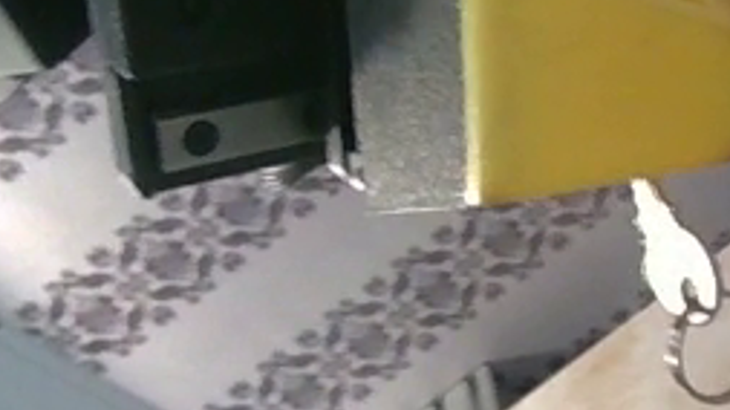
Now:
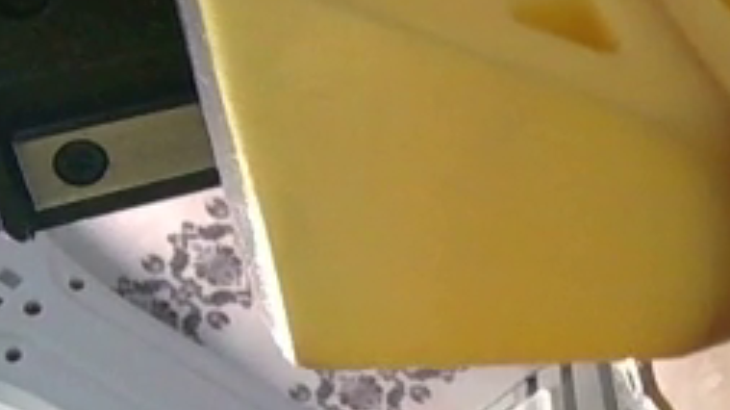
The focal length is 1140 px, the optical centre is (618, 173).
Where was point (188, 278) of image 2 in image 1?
[66, 326]
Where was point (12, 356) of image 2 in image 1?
out of view
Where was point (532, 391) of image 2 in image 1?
out of view
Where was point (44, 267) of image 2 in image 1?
out of view
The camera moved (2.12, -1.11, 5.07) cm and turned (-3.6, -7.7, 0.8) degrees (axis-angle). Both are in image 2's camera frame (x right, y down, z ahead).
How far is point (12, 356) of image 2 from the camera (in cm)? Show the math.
Same point in image 1: out of view, so can't triangulate
Depth ~ 40.9 cm
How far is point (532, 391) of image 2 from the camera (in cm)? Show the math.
Same point in image 1: out of view, so can't triangulate
Depth ~ 77.8 cm
